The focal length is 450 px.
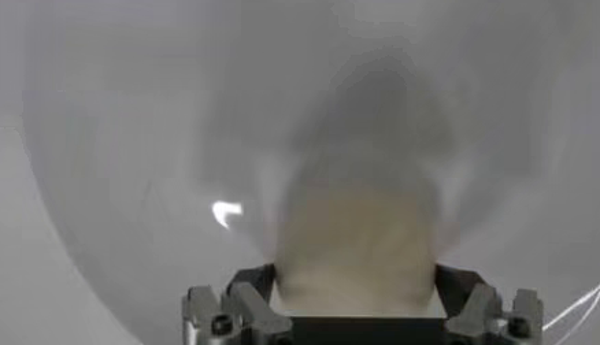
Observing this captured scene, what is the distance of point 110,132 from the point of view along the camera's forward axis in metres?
0.226

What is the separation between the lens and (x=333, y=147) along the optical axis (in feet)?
0.752

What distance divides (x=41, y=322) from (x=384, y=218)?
7.61 inches

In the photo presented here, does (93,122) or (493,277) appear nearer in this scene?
(93,122)

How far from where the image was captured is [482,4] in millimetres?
220

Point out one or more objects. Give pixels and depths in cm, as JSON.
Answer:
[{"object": "plate", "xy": [139, 121], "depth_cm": 22.8}]

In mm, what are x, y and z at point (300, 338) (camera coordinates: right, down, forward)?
(1, 57, 153)

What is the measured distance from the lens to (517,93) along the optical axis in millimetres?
225

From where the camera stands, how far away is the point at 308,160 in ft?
0.756

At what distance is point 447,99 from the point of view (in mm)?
224

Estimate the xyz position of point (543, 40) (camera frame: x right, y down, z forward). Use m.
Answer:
(0.126, -0.068, 0.222)

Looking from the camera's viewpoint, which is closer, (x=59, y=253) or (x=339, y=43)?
(x=339, y=43)

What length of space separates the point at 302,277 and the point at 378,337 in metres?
0.086

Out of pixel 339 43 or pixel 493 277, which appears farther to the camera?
pixel 493 277

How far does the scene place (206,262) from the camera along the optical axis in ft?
0.788

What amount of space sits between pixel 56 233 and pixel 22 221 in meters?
0.021

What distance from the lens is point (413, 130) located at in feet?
0.744

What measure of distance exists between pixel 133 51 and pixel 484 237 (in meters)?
0.205
